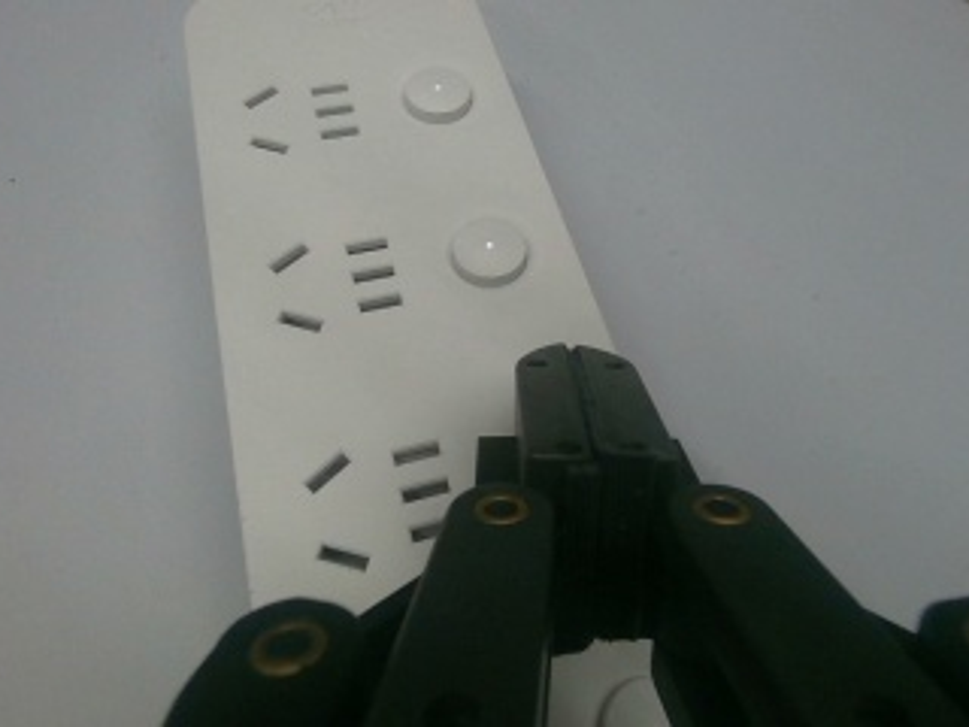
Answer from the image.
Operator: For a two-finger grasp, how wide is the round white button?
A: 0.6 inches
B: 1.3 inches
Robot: A
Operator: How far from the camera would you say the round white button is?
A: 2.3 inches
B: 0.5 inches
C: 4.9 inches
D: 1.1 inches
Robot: C
